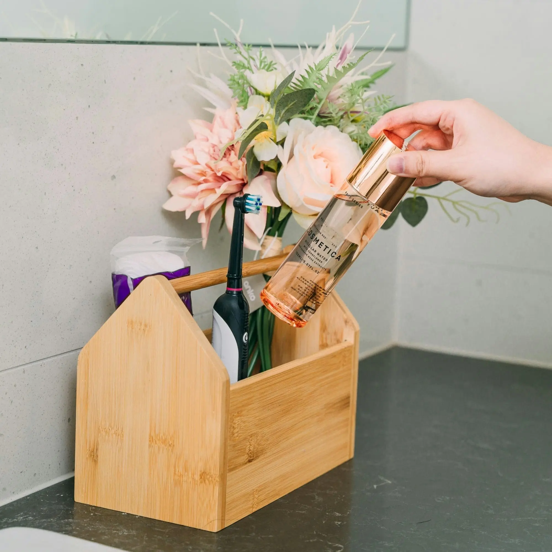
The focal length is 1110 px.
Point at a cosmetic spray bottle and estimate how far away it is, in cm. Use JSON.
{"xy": [338, 234], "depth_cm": 91.1}
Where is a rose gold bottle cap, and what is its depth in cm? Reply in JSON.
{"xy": [379, 174], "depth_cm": 88.8}
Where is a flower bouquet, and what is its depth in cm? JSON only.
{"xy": [284, 143], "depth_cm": 100.5}
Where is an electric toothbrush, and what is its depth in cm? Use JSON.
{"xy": [235, 299], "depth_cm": 94.3}
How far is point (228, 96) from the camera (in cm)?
106.6
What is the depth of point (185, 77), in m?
1.091
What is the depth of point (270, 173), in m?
1.034
